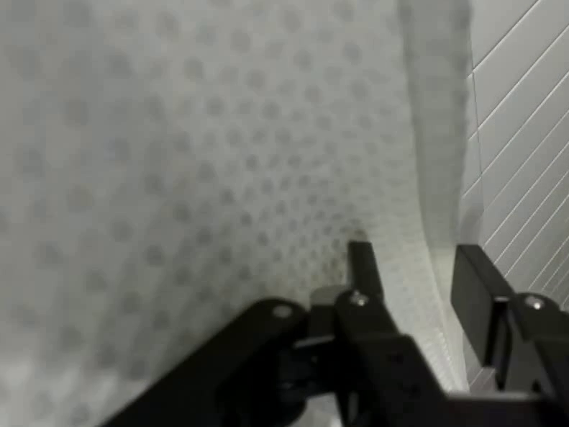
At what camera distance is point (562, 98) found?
26.58 inches

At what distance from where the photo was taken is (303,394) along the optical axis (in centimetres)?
12.1

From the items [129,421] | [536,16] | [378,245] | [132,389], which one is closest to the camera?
[129,421]

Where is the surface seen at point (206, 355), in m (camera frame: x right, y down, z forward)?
(-0.015, 0.028, 0.104)

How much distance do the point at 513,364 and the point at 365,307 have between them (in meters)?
0.04

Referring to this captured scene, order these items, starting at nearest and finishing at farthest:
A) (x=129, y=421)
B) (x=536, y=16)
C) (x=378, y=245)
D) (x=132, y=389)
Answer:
(x=129, y=421) → (x=132, y=389) → (x=378, y=245) → (x=536, y=16)

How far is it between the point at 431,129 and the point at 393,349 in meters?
0.09

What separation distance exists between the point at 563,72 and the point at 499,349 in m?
0.63

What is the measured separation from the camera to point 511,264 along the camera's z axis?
84.9 cm

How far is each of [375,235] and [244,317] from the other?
73mm

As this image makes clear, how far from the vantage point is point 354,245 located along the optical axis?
159mm

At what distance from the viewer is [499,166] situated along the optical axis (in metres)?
0.64

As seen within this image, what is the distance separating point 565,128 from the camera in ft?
2.40

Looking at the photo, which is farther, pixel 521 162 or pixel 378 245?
pixel 521 162

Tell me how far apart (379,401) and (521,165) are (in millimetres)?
680

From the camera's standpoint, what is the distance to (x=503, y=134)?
24.09 inches

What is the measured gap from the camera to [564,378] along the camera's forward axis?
0.09 meters

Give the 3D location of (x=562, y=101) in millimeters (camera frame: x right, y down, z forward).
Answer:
(369, -149, 680)

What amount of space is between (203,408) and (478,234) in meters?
0.67

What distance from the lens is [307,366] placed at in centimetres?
11.8

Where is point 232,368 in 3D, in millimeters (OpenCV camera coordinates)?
(-10, 29, 99)

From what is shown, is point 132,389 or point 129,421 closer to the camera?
point 129,421
